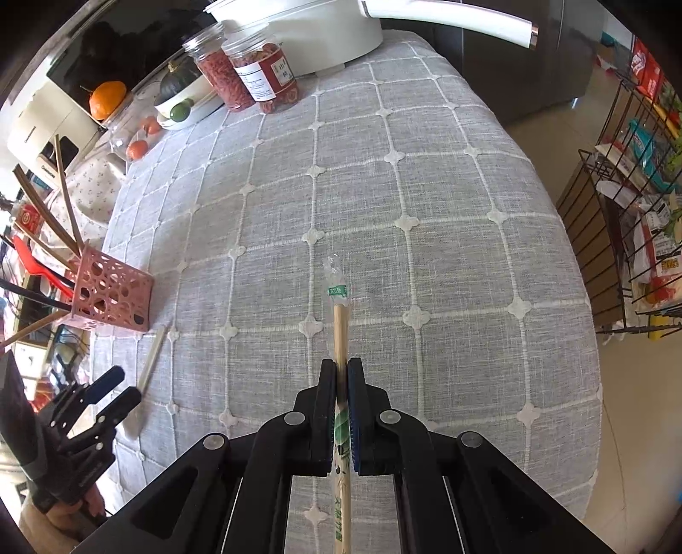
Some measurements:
Q: Along the viewing direction, how far away is the point at column 180, row 401 (inches)?
A: 7.6 inches.
Q: Quick one: depth of the point at column 205, row 127 (inches)?
A: 11.6 inches.
Q: Looking at this photo, what's the depth of the point at column 249, row 109 (inches)?
A: 11.0 inches.
Q: What depth would a depth sensor at the camera report for the point at column 273, row 450 (inches)?
A: 2.5 inches.
Q: Estimate the camera's range to the point at column 403, row 327. Measure in inches.
A: 6.4 inches.
Q: What's the distance to the point at column 235, row 168 from the camera position (inches)?
A: 9.7 inches.
Q: What distance is the point at column 243, row 201 from the camera at (inches)?
A: 9.0 inches.
